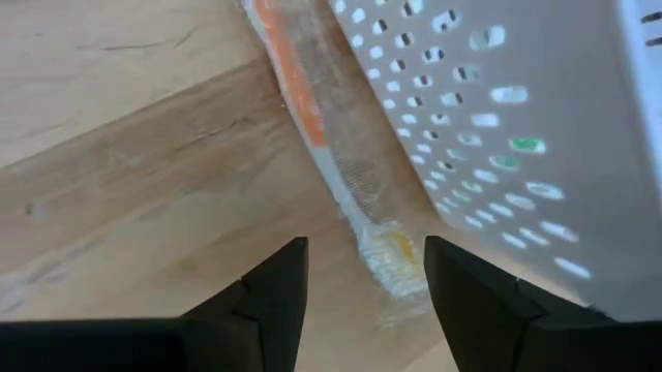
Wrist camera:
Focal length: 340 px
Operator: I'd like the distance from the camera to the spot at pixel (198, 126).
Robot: roughly 0.110 m
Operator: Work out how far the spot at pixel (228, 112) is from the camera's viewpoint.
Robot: roughly 0.112 m
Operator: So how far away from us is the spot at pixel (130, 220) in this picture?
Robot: roughly 0.108 m
